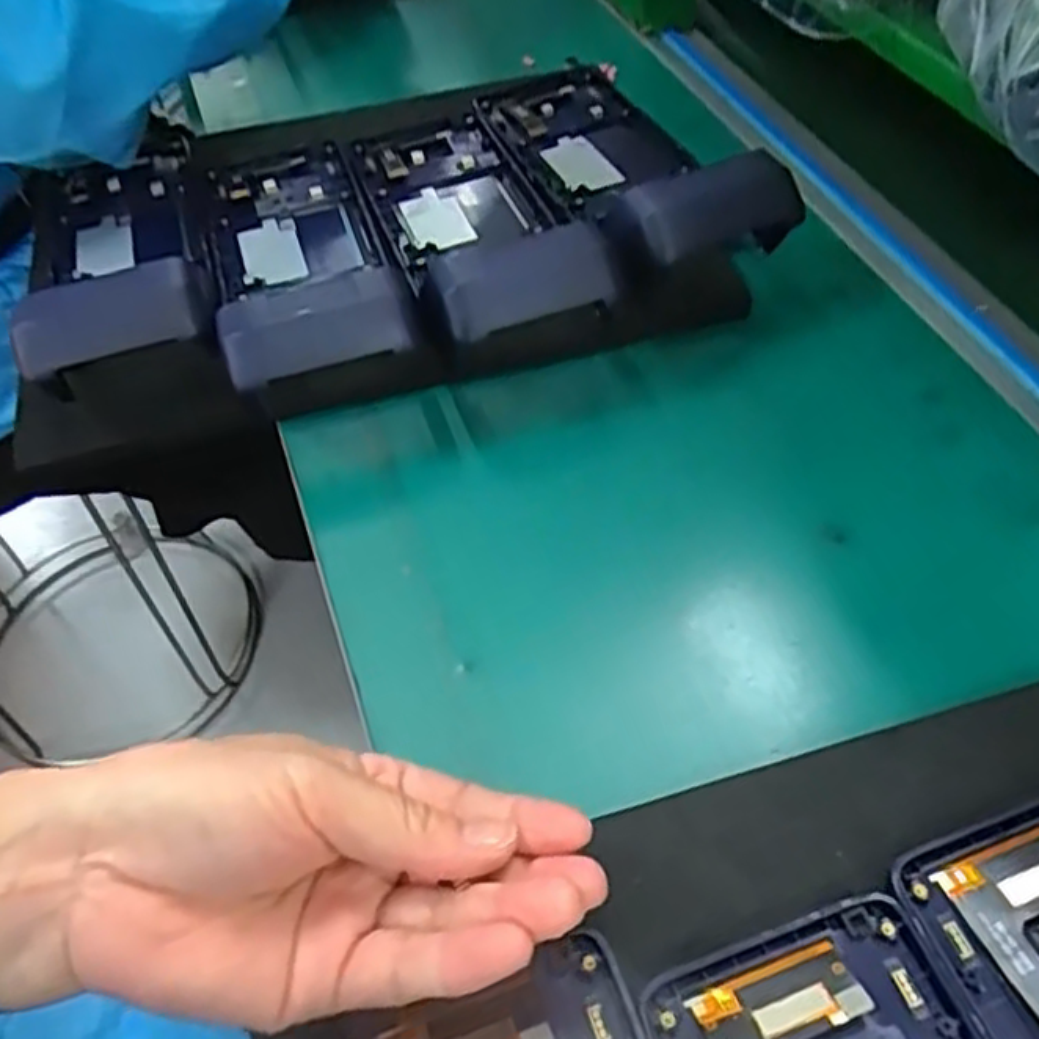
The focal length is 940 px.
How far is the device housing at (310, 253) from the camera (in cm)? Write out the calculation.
Edges: (277, 151), (321, 373)
Real size ≈ 11.2 cm
Size in pixels = √((321 - 277)² + (373 - 151)²) = 226 px
Depth = focal length × real size / size in pixels = 940 × 11.2 / 226 = 46.6 cm
